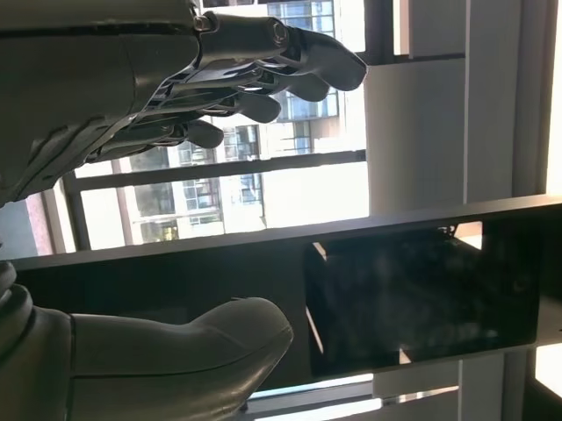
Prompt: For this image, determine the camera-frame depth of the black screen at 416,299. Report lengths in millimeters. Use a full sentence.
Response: The depth of the black screen at 416,299 is 310 millimeters.

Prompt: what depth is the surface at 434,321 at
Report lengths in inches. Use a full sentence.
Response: The distance from the camera to the surface at 434,321 is 12.4 inches.

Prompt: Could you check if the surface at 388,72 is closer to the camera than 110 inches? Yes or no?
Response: yes

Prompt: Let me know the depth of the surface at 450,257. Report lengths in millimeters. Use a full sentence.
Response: The depth of the surface at 450,257 is 303 millimeters.

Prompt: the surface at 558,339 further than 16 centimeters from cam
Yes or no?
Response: yes

